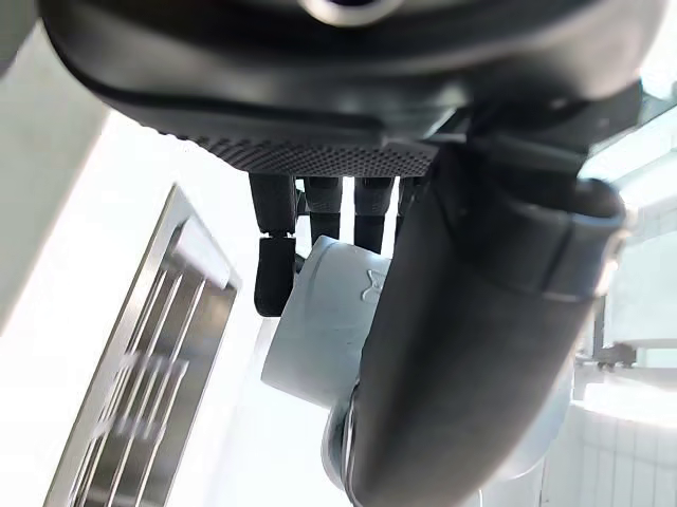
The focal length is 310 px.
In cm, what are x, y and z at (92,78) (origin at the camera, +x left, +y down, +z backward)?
(3.9, -2.9, -4.7)

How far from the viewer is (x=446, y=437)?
2.44 inches

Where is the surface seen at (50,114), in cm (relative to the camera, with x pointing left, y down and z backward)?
(15.0, -7.7, -15.5)

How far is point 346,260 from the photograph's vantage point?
12.4cm

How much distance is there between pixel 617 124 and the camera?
47 mm

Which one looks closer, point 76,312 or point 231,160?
point 231,160

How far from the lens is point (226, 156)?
7.7cm

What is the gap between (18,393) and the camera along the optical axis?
16.2cm

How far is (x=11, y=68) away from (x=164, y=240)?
5.49 inches

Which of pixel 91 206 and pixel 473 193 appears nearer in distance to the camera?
pixel 473 193

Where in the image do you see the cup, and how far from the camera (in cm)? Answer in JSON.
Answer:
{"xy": [316, 337], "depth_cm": 11.0}

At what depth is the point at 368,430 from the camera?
7.1 centimetres

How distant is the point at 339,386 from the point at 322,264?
0.144 feet

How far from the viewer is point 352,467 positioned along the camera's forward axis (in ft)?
0.26

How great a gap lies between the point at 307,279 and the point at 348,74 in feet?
0.26

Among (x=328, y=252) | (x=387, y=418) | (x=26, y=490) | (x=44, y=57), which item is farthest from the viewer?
(x=26, y=490)

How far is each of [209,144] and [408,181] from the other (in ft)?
0.25

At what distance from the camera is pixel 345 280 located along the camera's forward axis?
11.9 centimetres
